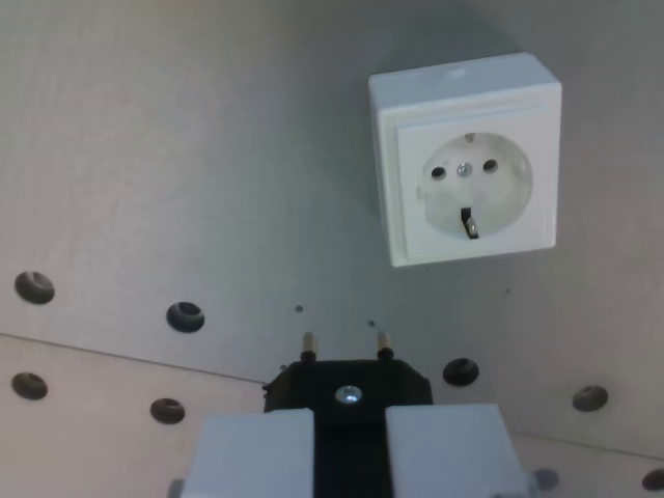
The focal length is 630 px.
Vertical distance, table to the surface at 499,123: 5.1 centimetres.
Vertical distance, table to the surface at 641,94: 0.0 centimetres.
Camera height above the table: 25.6 centimetres.
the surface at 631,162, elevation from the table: 0.0 centimetres.
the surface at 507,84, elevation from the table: 3.8 centimetres.
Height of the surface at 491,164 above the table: 3.2 centimetres.
